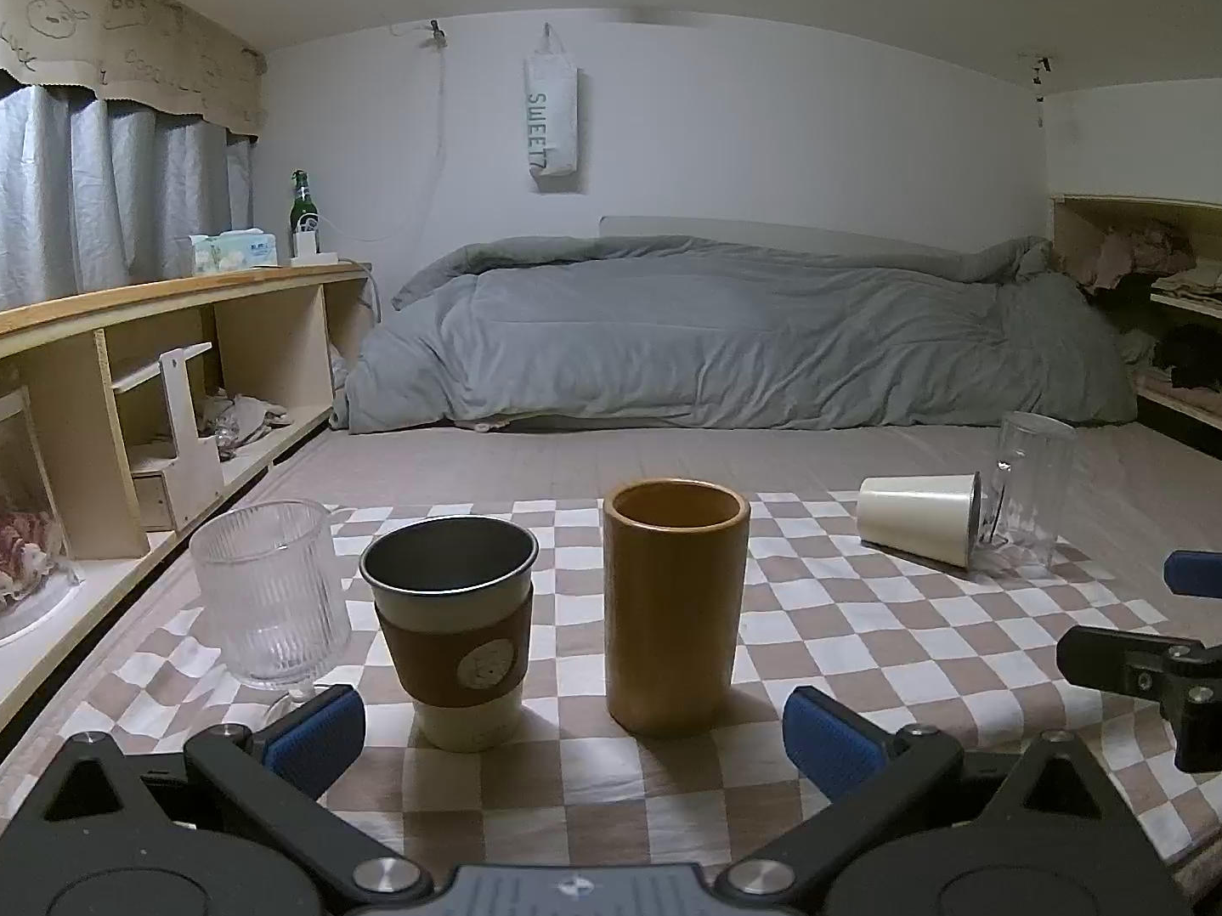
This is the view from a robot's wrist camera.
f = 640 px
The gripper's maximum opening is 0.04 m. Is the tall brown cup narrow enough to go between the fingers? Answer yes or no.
No

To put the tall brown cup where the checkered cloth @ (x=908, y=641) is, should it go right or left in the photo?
Right

